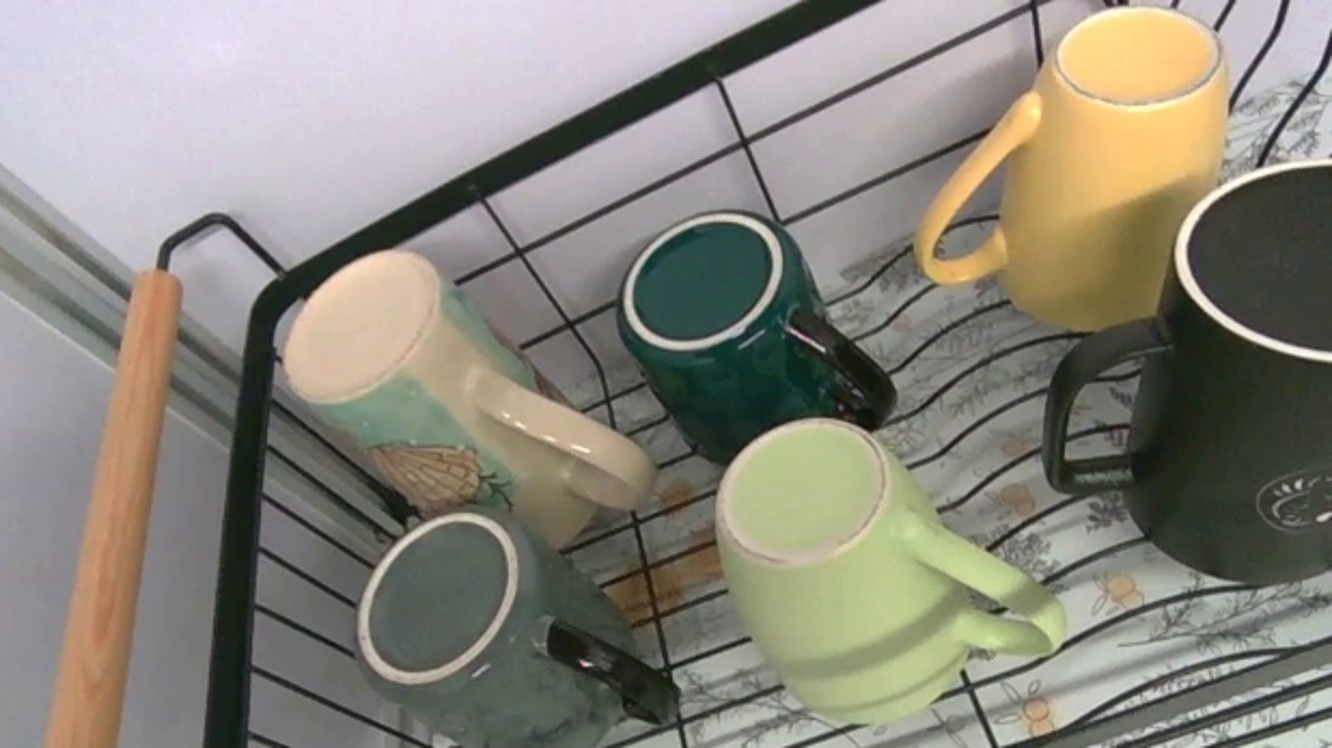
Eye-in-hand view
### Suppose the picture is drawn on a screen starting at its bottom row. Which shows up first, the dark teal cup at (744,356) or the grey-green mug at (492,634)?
the grey-green mug

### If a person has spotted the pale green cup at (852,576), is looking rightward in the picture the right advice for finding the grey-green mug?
no

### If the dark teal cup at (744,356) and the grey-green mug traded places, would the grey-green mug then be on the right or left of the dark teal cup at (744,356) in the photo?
right

